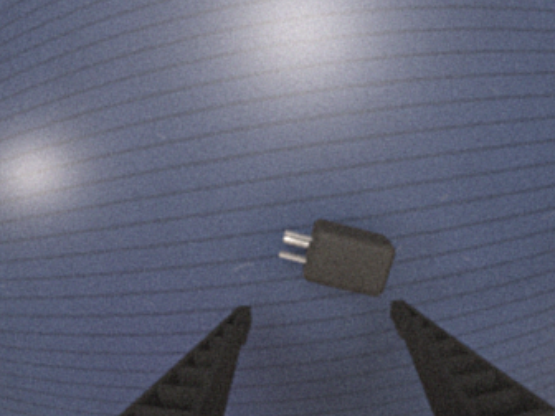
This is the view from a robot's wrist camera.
The z-distance from the camera to the charger at <344, 256> is 18.8 centimeters.
In this image, the depth of the spot at <299, 89> is roughly 21.1 centimeters.
Seen from the camera, the spot at <316, 246> lies at a depth of 18.9 centimeters.
From the lens, the spot at <248, 255> is about 22.9 centimeters away.
The distance from the camera to the spot at <536, 193> is 20.6 centimeters.
The spot at <365, 195> is at a depth of 21.7 centimeters.
The spot at <154, 218> is at a depth of 23.1 centimeters.
Seen from the camera, the spot at <413, 180> lies at a depth of 21.3 centimeters.
